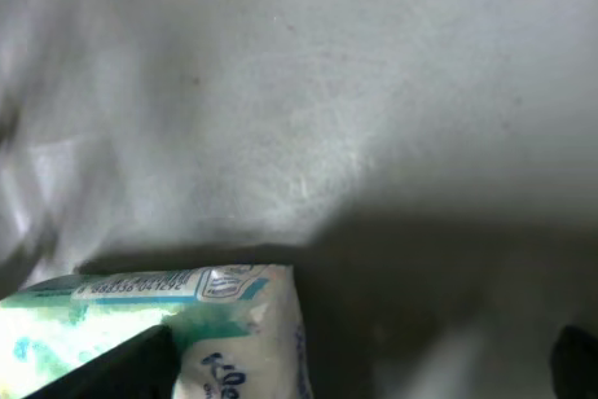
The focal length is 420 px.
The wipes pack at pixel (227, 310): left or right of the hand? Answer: left
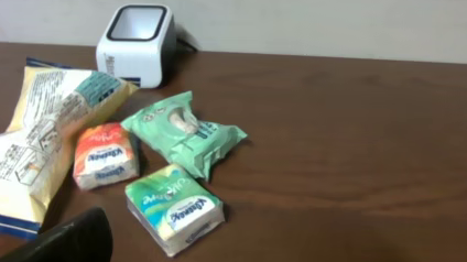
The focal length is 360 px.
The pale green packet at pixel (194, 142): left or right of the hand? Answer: left
